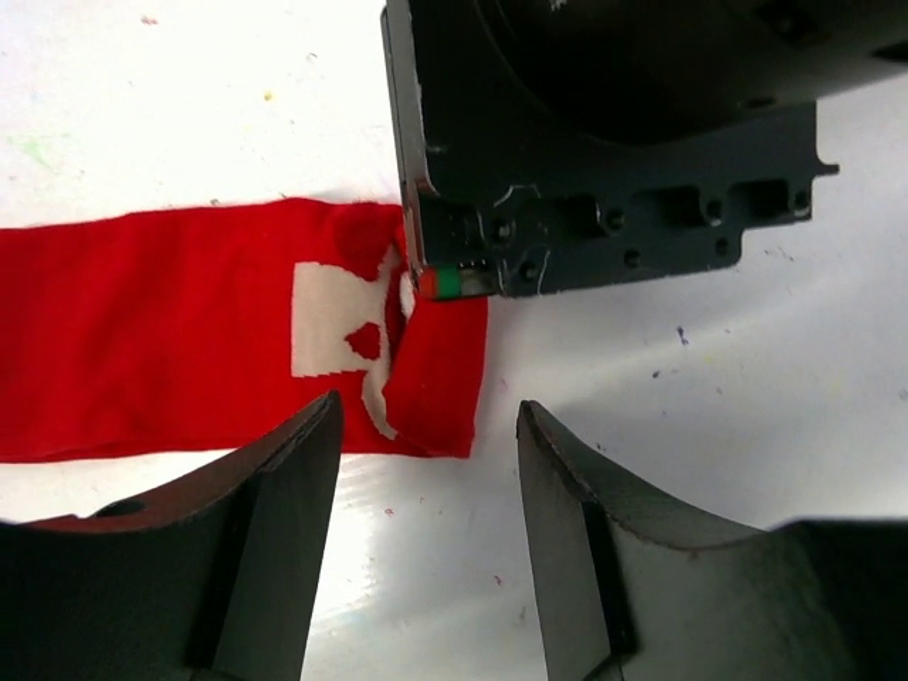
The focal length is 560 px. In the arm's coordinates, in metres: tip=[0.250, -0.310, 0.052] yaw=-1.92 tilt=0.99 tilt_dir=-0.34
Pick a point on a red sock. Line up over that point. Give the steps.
Red sock: at (168, 329)
Where the gripper would land: (434, 409)
Offset right in the image ≈ -0.092 m
Offset up in the image ≈ 0.026 m
Image right, in the arm's axes = (cos(yaw), sin(yaw)) = (cos(-1.92), sin(-1.92)) = (-0.342, -0.940)
Image up, in the arm's axes = (-sin(yaw), cos(yaw)) = (0.940, -0.342)
Move = offset right · image right + offset up · image up = -0.092 · (-0.342, -0.940) + 0.026 · (0.940, -0.342) = (0.056, 0.078) m
Goal = tip + move = (0.250, -0.310) + (0.056, 0.078) = (0.306, -0.232) m
Distance to move = √(0.056² + 0.078²) = 0.096 m
Lined up to begin with (within 0.02 m)? 0.096 ≥ 0.02, so no
